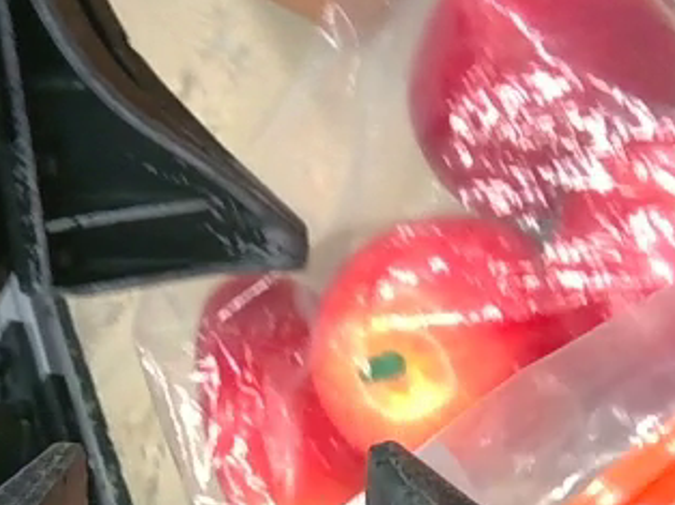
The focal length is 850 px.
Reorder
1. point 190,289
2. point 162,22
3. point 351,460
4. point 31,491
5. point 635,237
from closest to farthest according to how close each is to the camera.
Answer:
1. point 31,491
2. point 635,237
3. point 351,460
4. point 190,289
5. point 162,22

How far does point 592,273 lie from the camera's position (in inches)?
8.21

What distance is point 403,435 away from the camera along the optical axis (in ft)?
0.734

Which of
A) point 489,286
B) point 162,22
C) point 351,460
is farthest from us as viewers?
point 162,22

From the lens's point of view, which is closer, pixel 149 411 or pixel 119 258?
pixel 119 258

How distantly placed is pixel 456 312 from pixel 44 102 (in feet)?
0.399

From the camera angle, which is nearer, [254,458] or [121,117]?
[121,117]

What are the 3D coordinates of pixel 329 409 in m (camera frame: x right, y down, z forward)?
(-0.002, 0.046, 0.248)

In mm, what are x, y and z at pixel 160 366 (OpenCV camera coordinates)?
(-96, 61, 447)

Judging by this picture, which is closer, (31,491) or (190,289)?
(31,491)

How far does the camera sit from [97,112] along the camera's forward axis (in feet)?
0.750

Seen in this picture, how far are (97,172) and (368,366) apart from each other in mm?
93

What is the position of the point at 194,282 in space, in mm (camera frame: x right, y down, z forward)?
(-75, 16, 440)

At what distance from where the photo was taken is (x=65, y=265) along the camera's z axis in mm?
245

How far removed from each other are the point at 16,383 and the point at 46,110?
37.9cm

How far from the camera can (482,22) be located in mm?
239

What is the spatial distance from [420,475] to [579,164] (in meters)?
0.120

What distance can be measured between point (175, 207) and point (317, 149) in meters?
0.157

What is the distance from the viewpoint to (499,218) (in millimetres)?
233

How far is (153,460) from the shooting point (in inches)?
16.97

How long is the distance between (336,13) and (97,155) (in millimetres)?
168

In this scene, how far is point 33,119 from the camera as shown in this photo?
220mm

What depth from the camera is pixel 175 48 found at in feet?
1.701
